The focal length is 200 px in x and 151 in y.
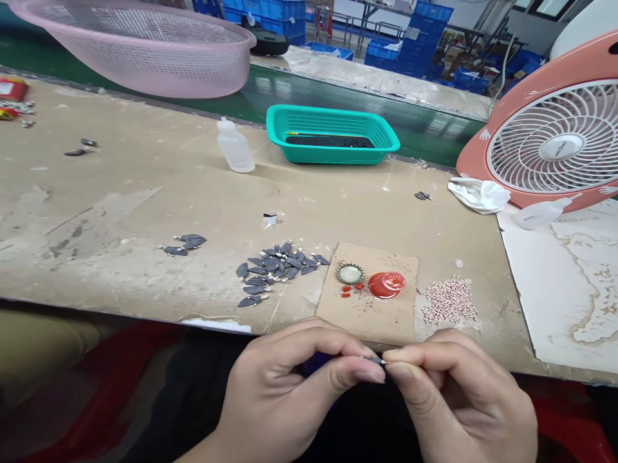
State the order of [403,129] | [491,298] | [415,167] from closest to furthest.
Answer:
[491,298], [415,167], [403,129]

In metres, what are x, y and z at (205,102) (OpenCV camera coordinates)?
(-0.220, -0.376, 0.512)

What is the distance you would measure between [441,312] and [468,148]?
0.368m

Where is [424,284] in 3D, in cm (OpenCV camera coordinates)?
(14.3, 8.7, 22.9)

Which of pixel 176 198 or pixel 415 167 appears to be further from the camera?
pixel 415 167

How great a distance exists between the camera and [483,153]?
299 mm

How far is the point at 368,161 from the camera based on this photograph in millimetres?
356

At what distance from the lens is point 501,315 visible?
0.202 metres

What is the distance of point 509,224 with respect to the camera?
0.935ft

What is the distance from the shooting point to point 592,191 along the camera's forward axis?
0.212 m

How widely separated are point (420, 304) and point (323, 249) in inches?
5.70

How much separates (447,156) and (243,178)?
16.89 inches

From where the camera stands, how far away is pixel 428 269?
9.51 inches

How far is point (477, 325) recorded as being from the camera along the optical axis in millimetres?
196

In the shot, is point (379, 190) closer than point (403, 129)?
Yes

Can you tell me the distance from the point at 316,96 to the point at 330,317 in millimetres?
707

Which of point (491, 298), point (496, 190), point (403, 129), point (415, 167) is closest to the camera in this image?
point (491, 298)

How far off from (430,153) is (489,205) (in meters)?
0.214

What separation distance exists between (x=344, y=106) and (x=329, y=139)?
0.869ft

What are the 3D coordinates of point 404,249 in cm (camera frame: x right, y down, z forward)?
(13.0, 3.3, 25.7)

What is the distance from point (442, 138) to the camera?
1.525ft

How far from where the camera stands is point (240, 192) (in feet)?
1.055

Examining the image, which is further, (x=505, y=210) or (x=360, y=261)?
(x=505, y=210)
